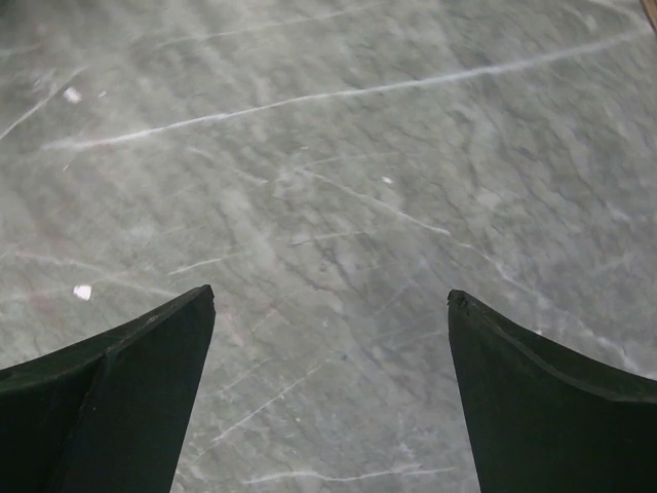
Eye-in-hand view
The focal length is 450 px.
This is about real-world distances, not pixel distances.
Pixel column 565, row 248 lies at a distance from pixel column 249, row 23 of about 21 cm.
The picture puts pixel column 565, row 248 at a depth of 25 cm.
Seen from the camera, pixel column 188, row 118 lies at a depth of 24 cm.
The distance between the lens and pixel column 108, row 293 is 26 cm.
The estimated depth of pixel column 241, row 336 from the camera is 26 cm.
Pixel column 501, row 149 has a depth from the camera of 24 cm.
